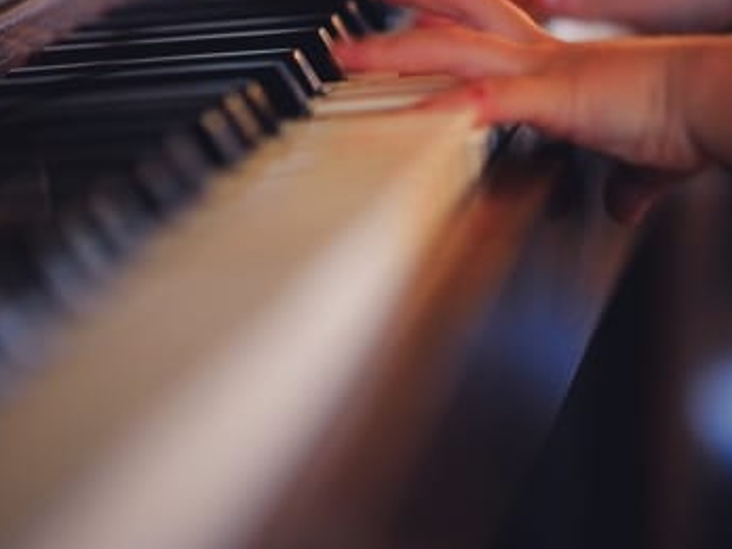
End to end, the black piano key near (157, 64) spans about 0.09 metres.
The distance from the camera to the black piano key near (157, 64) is 0.72 metres.
